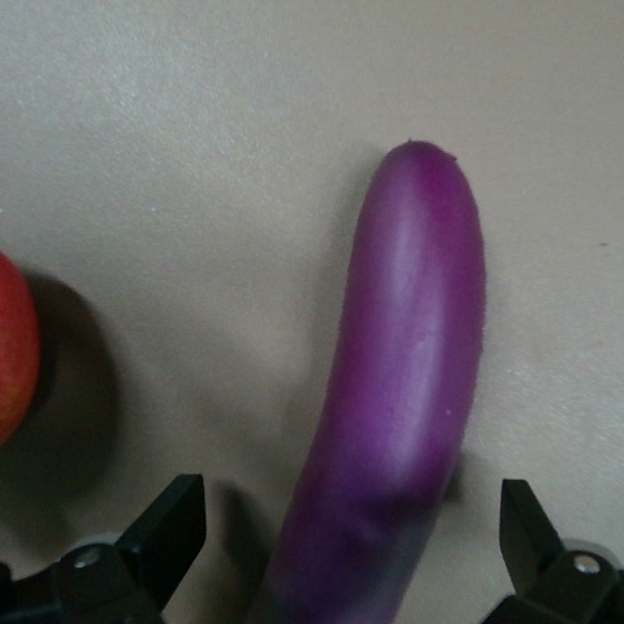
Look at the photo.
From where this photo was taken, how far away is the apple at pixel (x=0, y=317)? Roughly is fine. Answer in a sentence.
Looking through the camera, the apple at pixel (x=0, y=317) is about 0.12 m away.
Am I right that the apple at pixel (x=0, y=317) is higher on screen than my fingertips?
Yes.
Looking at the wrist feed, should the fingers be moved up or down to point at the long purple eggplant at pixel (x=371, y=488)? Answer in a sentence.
Judging by the wrist camera, the tool tip reaches alignment with the long purple eggplant at pixel (x=371, y=488) by moving up.
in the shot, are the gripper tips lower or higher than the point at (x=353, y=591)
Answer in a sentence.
In the shot, the gripper tips appear higher than the point at (x=353, y=591).
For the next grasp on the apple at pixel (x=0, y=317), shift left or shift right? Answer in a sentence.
Measured against the claw, the apple at pixel (x=0, y=317) lies left.
